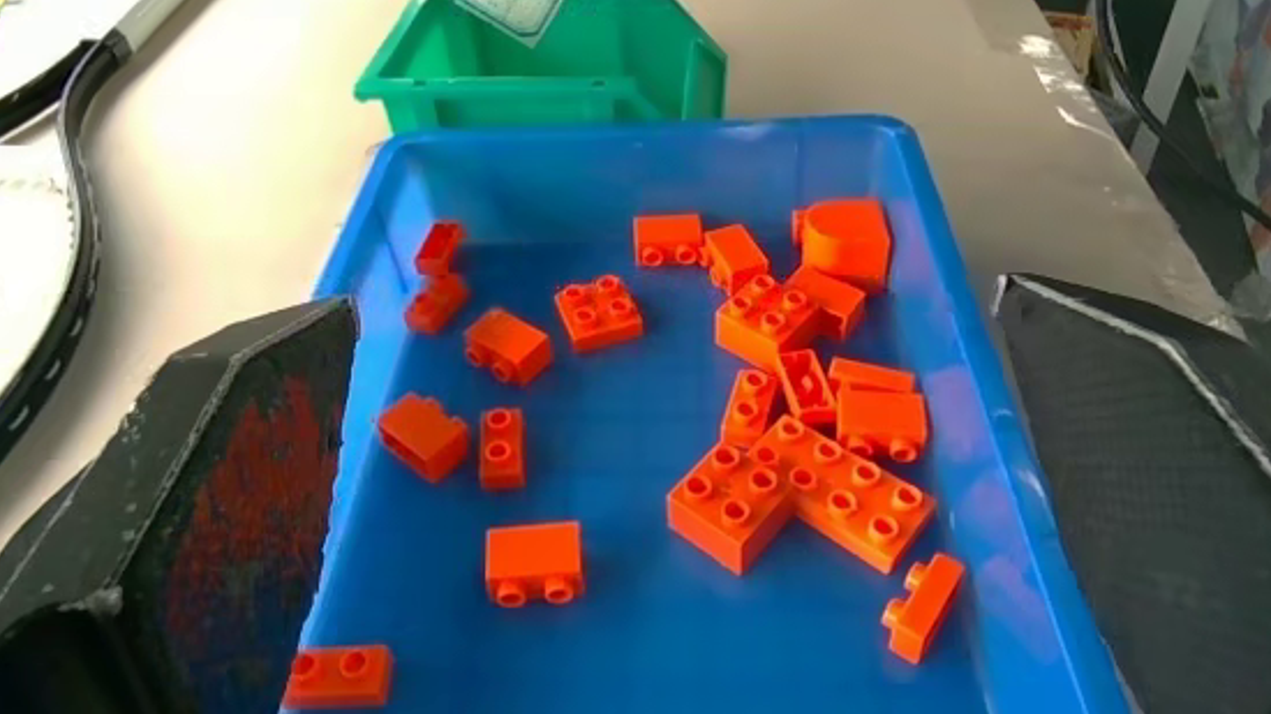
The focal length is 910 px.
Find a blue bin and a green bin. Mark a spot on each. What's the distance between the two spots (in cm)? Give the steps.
Blue bin: at (692, 696), depth ~ 25.5 cm
Green bin: at (620, 54), depth ~ 47.5 cm
Gap in the image plane ~ 23.7 cm
Depth gap = 47.5 - 25.5 = 22.0 cm
Distance = sqrt(gap in the image plane**2 + depth gap**2) = sqrt(23.7**2 + 22.0**2) = 32.3 cm
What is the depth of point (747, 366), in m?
0.344
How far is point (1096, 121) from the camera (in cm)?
45.7
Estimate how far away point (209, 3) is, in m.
0.671
